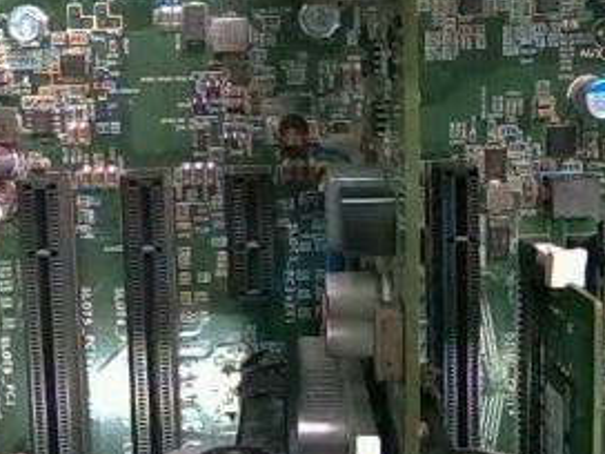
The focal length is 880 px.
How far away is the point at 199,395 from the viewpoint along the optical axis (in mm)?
187

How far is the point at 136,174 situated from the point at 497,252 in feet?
0.248

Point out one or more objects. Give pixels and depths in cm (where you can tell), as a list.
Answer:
- gpu [359,314]
- motherboard [156,116]: 17.5 cm

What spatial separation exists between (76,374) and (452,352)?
0.077m

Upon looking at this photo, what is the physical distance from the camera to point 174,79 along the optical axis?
174 millimetres

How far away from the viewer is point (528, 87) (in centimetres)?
17.8

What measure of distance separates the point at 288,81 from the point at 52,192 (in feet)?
0.170

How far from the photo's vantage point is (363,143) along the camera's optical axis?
176 mm

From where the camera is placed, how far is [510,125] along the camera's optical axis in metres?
0.180

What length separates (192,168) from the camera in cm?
17.8

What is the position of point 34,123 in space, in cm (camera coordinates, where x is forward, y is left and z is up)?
(17.4, 5.4, 2.1)

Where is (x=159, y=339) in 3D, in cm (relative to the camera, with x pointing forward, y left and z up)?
(18.3, 2.9, -2.3)

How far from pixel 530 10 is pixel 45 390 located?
0.412ft

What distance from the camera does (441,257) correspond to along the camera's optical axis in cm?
17.6

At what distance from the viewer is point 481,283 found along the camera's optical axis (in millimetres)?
186
